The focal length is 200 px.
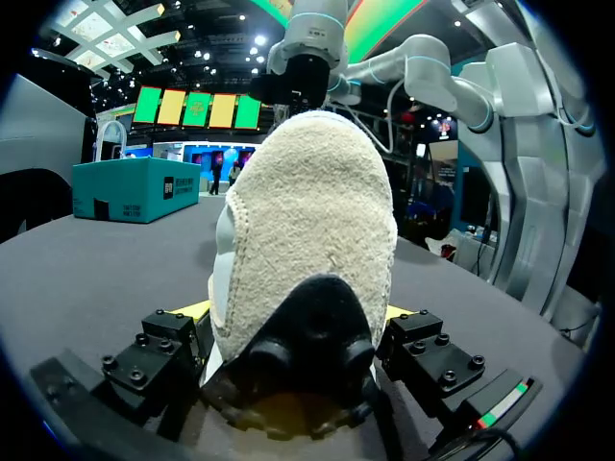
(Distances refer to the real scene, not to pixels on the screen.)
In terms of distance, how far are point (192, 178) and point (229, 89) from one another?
550.5 centimetres

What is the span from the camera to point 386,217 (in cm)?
7.0

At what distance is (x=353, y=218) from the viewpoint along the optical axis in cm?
6.7

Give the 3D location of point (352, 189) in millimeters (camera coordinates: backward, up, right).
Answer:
(-69, 14, 18)

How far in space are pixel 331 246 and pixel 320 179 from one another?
0.076ft

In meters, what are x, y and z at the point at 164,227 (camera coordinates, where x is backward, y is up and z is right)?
(-0.335, 0.006, -0.268)

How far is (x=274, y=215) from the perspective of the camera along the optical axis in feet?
0.217

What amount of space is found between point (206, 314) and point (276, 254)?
0.176 ft

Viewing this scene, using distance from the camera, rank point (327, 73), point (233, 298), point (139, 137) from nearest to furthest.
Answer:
point (233, 298) → point (327, 73) → point (139, 137)

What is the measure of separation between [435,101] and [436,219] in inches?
111.62

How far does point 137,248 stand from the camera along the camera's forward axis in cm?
22.2

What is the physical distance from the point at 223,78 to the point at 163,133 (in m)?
2.245

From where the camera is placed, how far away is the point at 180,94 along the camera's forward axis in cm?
396.3

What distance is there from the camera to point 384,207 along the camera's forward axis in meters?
0.071

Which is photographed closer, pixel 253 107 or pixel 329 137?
pixel 329 137

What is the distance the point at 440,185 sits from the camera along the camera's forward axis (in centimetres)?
267.2

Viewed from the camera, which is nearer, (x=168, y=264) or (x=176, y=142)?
(x=168, y=264)

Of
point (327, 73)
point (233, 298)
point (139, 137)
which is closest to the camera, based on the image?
point (233, 298)

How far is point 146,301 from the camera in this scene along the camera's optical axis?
0.422 ft

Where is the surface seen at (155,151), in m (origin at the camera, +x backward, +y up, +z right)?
(-4.148, 2.128, -3.948)

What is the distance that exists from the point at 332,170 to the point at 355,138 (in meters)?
0.018

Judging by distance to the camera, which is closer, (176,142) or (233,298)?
(233,298)

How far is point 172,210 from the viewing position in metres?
0.458
